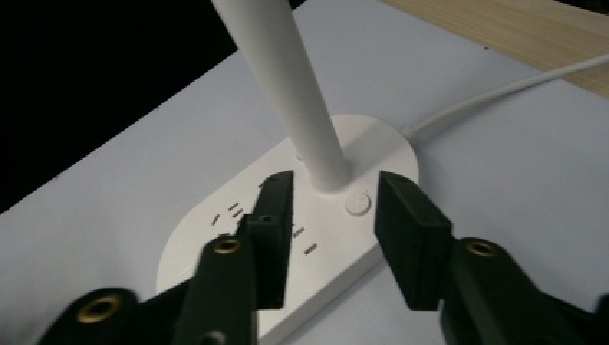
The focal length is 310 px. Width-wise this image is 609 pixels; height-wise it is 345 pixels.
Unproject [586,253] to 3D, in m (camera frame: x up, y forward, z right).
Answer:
(-0.040, 0.156, 0.143)

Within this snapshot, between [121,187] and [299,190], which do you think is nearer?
[299,190]

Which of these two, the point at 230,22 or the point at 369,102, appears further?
the point at 369,102

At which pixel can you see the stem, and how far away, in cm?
(302, 101), 12.5 cm

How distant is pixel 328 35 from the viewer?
31.5 centimetres

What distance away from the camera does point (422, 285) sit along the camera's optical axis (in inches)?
2.99

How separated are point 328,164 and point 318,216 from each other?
1.35 inches

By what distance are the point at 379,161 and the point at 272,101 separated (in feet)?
0.291

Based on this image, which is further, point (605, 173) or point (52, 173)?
point (52, 173)

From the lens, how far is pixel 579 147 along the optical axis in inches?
7.23

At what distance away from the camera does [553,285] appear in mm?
154

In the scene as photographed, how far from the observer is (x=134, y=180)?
0.959ft

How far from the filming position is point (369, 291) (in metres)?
0.179

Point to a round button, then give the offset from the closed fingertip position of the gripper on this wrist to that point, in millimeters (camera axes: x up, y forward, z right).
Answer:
[356,203], offset (-9, 63, 21)

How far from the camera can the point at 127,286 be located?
234 mm

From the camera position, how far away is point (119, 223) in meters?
0.270

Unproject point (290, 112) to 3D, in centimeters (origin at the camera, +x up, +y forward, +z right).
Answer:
(2.5, 12.8, -0.5)

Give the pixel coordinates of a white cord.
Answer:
[503,89]

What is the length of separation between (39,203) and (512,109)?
437 mm

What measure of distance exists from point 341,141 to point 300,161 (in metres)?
0.029
